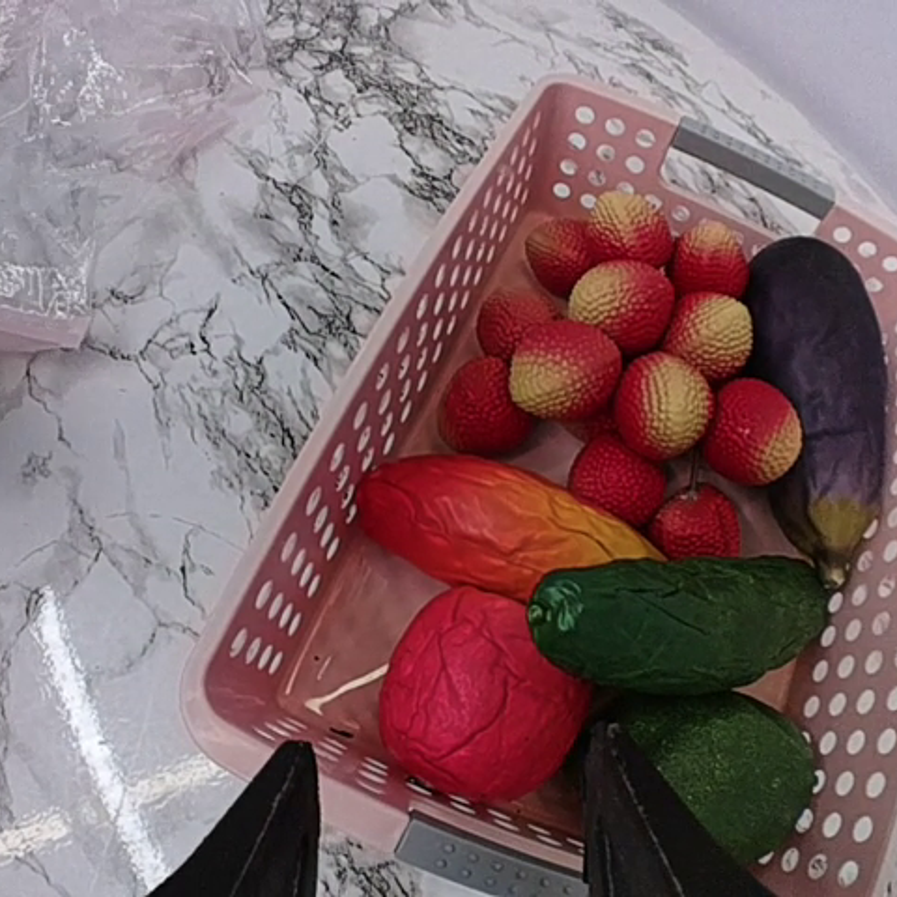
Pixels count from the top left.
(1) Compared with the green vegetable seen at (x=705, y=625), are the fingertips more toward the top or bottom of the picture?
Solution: The fingertips are nearer the bottom of the picture than the green vegetable seen at (x=705, y=625).
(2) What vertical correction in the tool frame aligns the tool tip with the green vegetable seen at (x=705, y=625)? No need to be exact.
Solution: It's 21 mm down in the gripper's frame.
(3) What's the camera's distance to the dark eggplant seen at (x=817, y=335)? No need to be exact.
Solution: That's 222 mm.
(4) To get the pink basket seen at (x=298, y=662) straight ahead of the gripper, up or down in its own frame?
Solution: It's down in the gripper's frame.
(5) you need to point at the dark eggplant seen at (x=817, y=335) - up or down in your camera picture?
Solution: The answer is up.
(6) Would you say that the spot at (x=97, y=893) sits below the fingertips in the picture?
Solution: Yes.
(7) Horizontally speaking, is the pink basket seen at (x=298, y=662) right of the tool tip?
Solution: No.
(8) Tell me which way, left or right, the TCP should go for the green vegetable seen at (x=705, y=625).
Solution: Going by the photo, right.
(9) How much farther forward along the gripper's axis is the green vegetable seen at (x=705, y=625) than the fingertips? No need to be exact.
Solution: 54 mm ahead.
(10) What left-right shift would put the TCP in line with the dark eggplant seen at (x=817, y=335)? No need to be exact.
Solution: I'd say 149 mm to the right.
